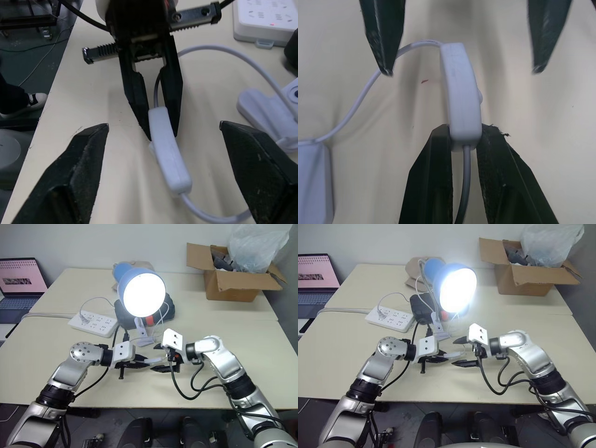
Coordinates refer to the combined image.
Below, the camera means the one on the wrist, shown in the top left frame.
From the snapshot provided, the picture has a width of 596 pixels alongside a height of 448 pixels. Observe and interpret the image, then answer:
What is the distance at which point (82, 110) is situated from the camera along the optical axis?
0.675 feet

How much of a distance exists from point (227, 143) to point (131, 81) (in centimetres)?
8.0

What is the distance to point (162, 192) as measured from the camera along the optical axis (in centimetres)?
15.8

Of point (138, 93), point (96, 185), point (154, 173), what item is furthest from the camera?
point (154, 173)

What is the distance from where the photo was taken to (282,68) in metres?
0.250

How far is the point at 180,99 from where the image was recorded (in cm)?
13.6

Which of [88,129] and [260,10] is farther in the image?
[260,10]

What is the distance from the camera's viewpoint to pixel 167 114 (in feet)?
0.414

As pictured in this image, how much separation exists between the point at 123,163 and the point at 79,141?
10.5cm

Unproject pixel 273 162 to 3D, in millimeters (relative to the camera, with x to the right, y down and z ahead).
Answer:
(43, 17, 62)

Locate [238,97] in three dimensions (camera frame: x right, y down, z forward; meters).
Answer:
(0.104, -0.016, 0.206)

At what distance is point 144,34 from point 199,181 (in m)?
0.132

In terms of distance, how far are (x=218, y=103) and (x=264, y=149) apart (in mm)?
155

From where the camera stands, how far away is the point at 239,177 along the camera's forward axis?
81 millimetres

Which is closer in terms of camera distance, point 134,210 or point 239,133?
point 239,133

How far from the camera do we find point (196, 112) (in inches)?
8.10

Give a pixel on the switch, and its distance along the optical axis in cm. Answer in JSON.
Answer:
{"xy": [168, 156], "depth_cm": 10.4}

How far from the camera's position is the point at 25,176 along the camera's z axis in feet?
0.547
